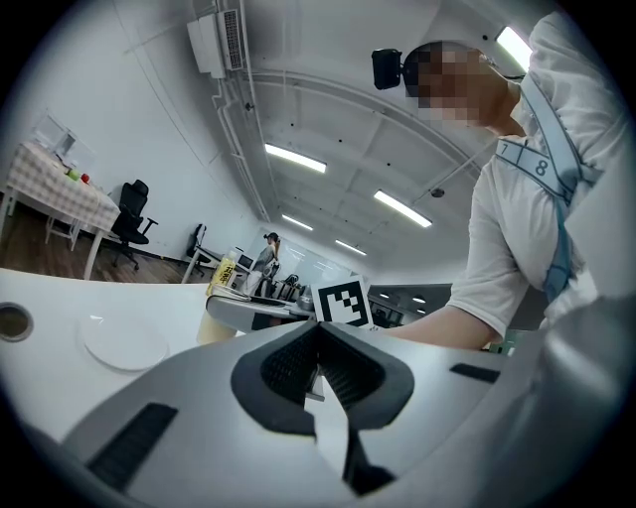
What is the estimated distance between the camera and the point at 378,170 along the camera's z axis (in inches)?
107.56

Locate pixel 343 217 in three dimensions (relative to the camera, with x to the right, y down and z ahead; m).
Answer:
(0.858, -1.180, 5.002)

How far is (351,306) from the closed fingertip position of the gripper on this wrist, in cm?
5.1

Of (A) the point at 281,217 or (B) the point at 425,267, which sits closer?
(B) the point at 425,267

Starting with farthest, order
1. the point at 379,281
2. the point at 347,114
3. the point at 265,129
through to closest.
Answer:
1. the point at 379,281
2. the point at 265,129
3. the point at 347,114

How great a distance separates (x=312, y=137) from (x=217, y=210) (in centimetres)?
296.2

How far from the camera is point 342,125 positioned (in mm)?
2138

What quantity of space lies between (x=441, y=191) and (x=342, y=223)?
3.840 m

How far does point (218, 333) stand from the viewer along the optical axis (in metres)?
0.139

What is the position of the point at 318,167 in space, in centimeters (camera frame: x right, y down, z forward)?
(0.6, -140.7, 228.0)

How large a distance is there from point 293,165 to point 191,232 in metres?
3.015

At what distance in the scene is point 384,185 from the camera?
3024mm

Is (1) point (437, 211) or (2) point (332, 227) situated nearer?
(1) point (437, 211)

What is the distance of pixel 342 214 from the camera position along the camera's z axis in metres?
4.864

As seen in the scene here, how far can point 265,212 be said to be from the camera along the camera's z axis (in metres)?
5.028

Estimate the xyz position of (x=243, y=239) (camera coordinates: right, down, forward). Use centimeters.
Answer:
(-279.9, -47.9, 532.3)

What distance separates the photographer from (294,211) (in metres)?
5.943

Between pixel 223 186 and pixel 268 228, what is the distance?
2.686 meters

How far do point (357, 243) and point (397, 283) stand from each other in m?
2.287

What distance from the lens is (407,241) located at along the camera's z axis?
14.624 feet

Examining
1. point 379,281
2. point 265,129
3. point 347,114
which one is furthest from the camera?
point 379,281

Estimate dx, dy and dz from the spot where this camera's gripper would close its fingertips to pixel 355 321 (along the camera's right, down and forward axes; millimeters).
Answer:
(31, 21, 38)

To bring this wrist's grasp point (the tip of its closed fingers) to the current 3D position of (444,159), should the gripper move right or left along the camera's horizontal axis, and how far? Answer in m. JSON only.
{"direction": "right", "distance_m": 2.095}

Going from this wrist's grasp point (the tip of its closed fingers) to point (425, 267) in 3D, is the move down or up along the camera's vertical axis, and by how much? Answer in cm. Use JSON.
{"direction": "down", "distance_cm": 34.1}

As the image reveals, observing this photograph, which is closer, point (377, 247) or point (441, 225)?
point (441, 225)

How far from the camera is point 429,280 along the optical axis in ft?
10.232

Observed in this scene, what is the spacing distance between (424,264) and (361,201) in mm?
2391
